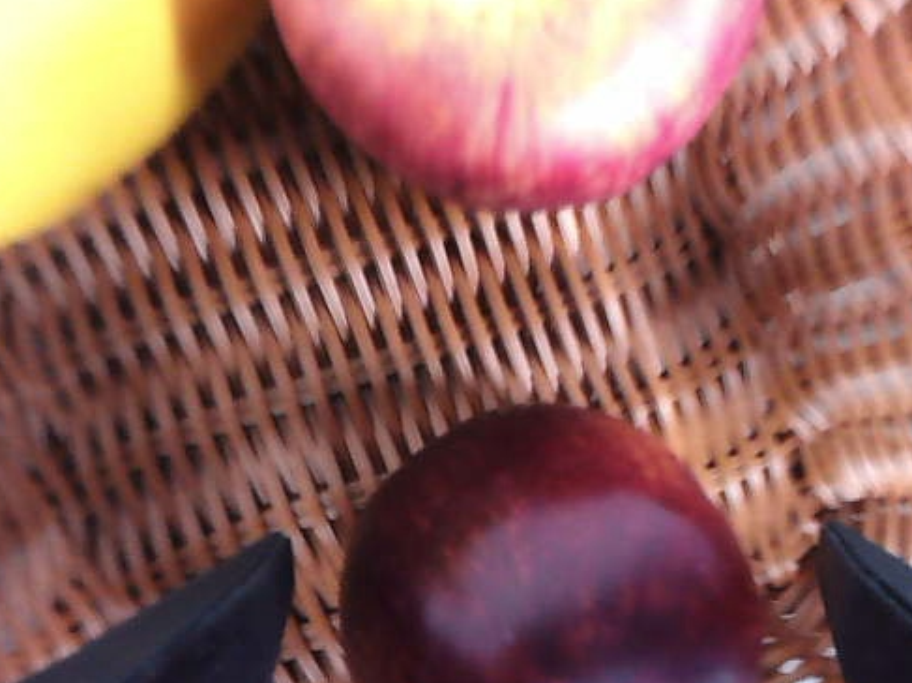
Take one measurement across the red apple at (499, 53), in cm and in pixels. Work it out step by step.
Actual span ≈ 5.9 cm
Edges: (289, 53), (748, 53)
Span in the image = 748 − 289 = 459 px
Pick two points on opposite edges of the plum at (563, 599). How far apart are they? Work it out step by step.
Actual span ≈ 5.9 cm
Edges: (341, 599), (761, 599)
Span in the image = 761 − 341 = 420 px
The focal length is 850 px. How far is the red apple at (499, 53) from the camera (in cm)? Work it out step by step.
Distance from the camera = focal length × actual span / span in the image = 850 × 5.9 / 459 = 10.9 cm
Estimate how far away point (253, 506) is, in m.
0.158
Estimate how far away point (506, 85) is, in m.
0.102
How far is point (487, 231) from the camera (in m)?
0.163
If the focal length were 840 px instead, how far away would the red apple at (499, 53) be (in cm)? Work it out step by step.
Distance from the camera = focal length × actual span / span in the image = 840 × 5.9 / 459 = 10.8 cm
